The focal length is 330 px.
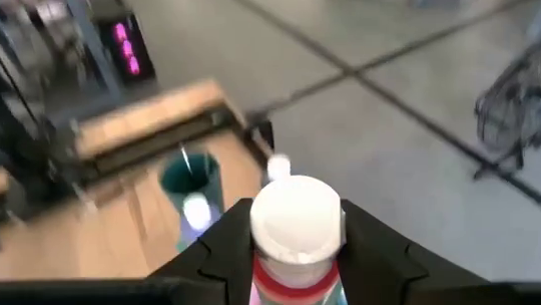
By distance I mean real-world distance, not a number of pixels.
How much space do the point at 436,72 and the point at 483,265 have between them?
1.369 metres

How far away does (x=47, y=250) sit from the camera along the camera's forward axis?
51.3 cm

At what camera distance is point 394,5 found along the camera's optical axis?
9.552 feet

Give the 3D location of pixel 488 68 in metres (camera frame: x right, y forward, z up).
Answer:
(1.456, 2.183, 0.558)

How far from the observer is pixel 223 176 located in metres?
0.598

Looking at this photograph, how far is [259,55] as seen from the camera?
2450 mm

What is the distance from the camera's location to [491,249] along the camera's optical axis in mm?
1310

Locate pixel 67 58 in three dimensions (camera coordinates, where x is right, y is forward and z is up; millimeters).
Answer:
(-1347, 2138, 622)

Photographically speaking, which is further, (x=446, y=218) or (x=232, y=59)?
(x=232, y=59)

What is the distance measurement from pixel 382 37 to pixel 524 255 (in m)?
1.816

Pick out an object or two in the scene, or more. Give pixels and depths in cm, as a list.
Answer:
- red paint bottle (294, 280): 9.2 cm
- white cap (294, 221): 8.7 cm

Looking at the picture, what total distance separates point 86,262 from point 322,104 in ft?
5.547

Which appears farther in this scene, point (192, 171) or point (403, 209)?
point (403, 209)

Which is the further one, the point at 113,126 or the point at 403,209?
the point at 403,209

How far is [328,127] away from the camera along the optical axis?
185.7 centimetres

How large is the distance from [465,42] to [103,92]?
2.506m

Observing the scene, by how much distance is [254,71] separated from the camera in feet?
7.552

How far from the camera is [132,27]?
6.489 feet
